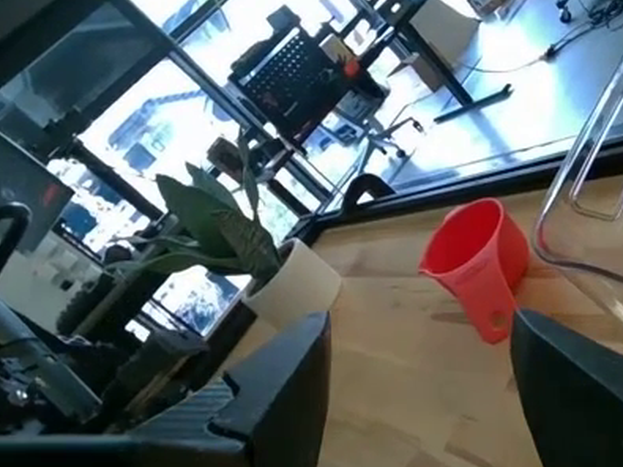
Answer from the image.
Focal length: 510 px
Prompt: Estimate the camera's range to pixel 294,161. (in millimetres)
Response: 3485 mm

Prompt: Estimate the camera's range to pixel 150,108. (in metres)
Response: 3.573 m

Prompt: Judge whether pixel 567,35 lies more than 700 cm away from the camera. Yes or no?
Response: no

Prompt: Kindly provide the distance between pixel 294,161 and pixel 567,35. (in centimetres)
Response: 187.2 cm

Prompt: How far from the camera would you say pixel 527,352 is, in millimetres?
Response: 92 mm

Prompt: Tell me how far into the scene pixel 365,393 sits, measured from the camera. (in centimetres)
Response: 41.7 cm

